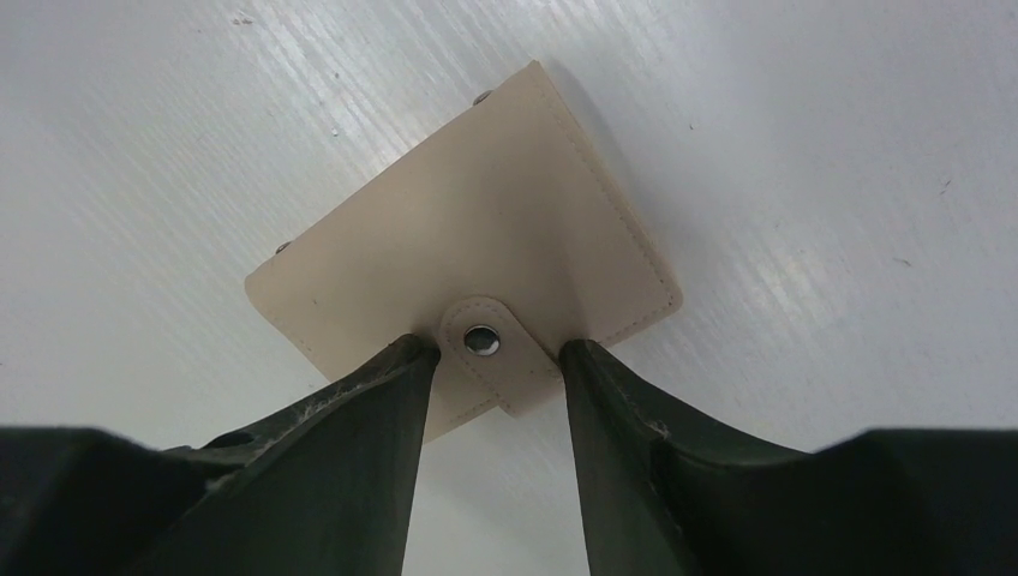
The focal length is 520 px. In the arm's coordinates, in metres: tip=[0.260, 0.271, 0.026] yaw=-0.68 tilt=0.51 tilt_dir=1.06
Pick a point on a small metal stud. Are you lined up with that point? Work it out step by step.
Small metal stud: pixel (481, 342)
Where the gripper would land: (496, 349)
Gap right in the picture ≈ -0.004 m
Gap up in the picture ≈ 0.002 m
Picture right, in the arm's axes = (cos(yaw), sin(yaw)) = (cos(-0.68), sin(-0.68)) = (0.778, -0.629)
Picture up, in the arm's axes = (-sin(yaw), cos(yaw)) = (0.629, 0.778)
Move = gap right × picture right + gap up × picture up = -0.004 × (0.778, -0.629) + 0.002 × (0.629, 0.778) = (-0.002, 0.004) m
New position = tip + move = (0.260, 0.271) + (-0.002, 0.004) = (0.258, 0.275) m
Length of the move = √((-0.002)² + 0.004²) = 0.004 m
Lined up (within 0.02 m)? 0.004 < 0.02, so yes
